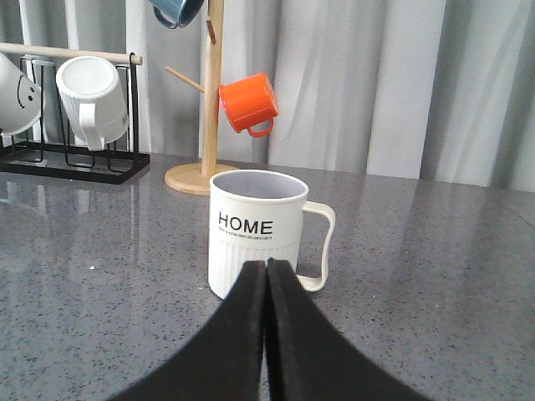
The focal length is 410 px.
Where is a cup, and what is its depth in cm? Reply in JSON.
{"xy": [247, 100], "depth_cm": 58.2}
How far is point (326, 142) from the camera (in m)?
0.761
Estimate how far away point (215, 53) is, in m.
0.578
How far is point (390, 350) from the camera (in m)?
0.309
